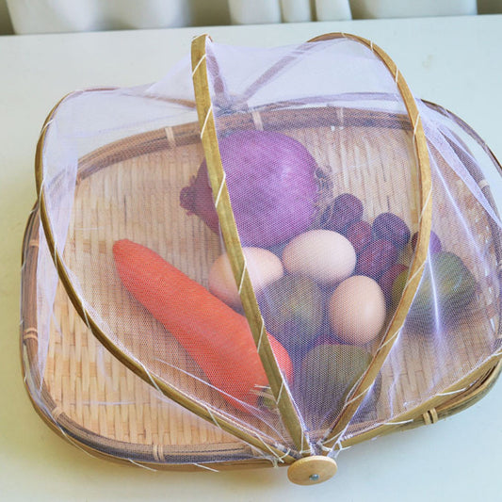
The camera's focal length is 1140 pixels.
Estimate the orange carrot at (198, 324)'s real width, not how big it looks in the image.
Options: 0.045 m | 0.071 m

0.045 m

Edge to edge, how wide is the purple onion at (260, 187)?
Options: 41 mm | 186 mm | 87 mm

87 mm

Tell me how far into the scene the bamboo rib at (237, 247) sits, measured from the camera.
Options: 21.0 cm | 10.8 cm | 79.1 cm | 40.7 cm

79.1 cm

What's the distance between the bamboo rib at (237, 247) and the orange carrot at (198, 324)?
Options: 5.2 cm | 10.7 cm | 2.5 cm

10.7 cm

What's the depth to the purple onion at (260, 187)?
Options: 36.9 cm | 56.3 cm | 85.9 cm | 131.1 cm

85.9 cm

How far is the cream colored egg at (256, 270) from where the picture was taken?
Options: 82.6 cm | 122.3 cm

82.6 cm

